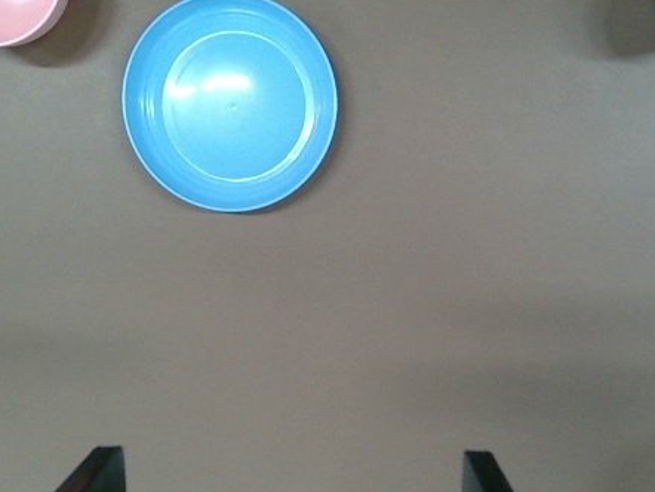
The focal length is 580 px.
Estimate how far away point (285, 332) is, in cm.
58.6
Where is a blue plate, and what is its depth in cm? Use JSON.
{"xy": [230, 89], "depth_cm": 54.4}
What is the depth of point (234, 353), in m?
0.590
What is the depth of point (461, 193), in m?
0.563
